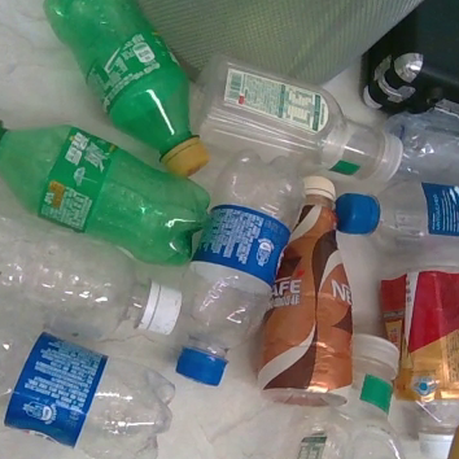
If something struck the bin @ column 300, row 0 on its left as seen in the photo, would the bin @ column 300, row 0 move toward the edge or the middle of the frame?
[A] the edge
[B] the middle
A
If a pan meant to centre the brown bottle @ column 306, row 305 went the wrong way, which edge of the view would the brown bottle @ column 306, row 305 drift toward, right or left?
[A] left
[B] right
B
